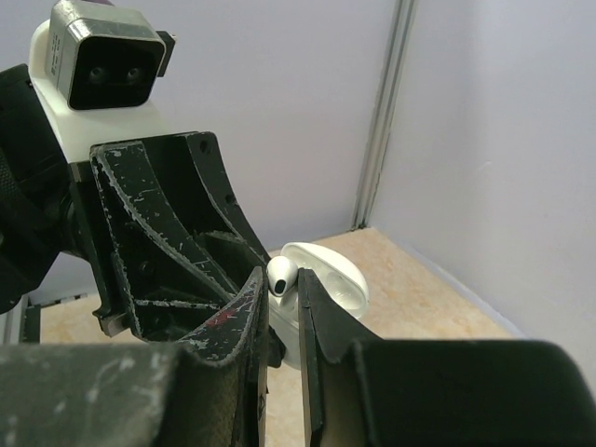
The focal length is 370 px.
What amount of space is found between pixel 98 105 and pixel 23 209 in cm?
9.7

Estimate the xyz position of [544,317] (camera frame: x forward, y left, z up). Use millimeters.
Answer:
(606, -414, -152)

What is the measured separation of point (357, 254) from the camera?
0.804 metres

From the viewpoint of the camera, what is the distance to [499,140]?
617 millimetres

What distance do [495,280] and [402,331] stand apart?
0.210 metres

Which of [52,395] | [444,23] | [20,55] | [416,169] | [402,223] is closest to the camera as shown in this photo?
[52,395]

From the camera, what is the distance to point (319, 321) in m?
0.091

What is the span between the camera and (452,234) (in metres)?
0.743

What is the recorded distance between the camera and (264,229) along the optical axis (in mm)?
830

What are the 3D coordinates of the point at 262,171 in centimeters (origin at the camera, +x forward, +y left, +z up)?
(75.2, 7.3, 11.2)

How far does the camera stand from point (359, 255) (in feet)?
2.640

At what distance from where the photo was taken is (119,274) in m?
0.173

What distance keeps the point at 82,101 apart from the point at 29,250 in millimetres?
125

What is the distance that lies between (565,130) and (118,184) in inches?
24.09

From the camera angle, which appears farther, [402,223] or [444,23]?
[402,223]

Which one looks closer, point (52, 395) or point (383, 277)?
point (52, 395)

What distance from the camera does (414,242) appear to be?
33.00 inches
